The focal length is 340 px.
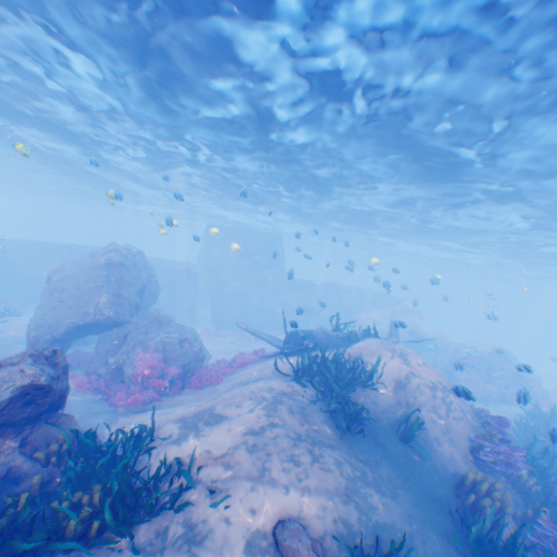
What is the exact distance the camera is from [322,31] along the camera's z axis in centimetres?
1028

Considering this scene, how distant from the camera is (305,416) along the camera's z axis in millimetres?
9037

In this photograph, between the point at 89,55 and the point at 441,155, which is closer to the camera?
the point at 89,55

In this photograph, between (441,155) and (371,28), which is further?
(441,155)

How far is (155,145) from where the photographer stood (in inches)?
862

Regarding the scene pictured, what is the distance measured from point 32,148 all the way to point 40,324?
21624 mm

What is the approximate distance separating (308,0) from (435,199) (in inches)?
683

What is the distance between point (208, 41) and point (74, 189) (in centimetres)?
3854

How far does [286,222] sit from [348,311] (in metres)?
12.4

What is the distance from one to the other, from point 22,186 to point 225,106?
150 feet

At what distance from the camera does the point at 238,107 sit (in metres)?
15.5

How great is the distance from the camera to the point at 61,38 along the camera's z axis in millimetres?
12342

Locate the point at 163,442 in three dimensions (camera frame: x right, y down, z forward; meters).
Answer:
(-2.67, 3.80, 7.77)

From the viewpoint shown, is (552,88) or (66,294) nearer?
(552,88)

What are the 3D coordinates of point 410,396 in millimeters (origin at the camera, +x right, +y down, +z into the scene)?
(4001, 3609, 10696)

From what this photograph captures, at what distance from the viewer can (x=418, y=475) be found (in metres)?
8.75

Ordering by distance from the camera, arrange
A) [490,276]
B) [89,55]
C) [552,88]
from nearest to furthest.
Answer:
[552,88]
[89,55]
[490,276]

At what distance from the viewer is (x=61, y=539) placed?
17.4 ft

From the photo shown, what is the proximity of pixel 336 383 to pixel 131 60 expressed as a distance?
14.1m

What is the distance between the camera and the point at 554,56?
10.0 m

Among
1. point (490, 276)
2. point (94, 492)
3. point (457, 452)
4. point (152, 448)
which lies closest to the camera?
point (94, 492)

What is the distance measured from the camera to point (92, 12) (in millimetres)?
10807

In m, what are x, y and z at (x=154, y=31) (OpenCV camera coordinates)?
(-4.17, -8.23, 11.30)
